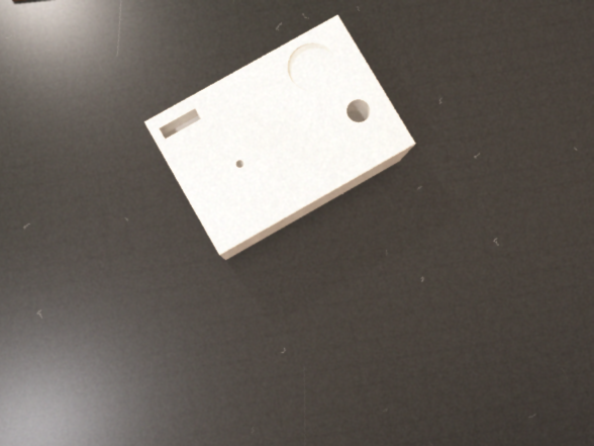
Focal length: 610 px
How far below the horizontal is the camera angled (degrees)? About 82 degrees
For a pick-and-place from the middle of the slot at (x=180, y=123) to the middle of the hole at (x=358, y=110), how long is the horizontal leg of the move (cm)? About 10 cm
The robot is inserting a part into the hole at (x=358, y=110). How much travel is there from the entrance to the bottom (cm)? About 2 cm
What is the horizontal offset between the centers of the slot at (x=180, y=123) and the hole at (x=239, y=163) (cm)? About 4 cm
